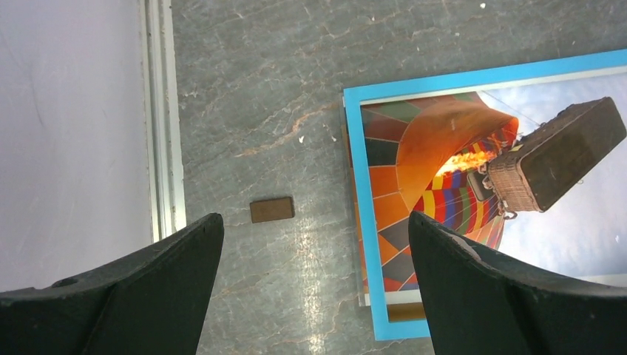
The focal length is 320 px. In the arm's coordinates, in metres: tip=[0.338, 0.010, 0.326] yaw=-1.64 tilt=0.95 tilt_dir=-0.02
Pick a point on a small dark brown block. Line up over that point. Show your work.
Small dark brown block: at (268, 210)
Spot straight below the gripper: (334, 205)
Error right in the image ≈ -0.094 m
Error up in the image ≈ -0.006 m
Image right, in the arm's axes = (cos(yaw), sin(yaw)) = (cos(-1.64), sin(-1.64)) = (-0.069, -0.998)
Image up, in the arm's axes = (-sin(yaw), cos(yaw)) = (0.998, -0.069)
Move = error right × image right + error up × image up = -0.094 × (-0.069, -0.998) + (-0.006) × (0.998, -0.069) = (0.000, 0.094) m
Goal = tip + move = (0.338, 0.010) + (0.000, 0.094) = (0.338, 0.104) m
Distance to move = √(0.000² + 0.094²) = 0.094 m
Already lined up (within 0.02 m)? 0.094 ≥ 0.02, so no
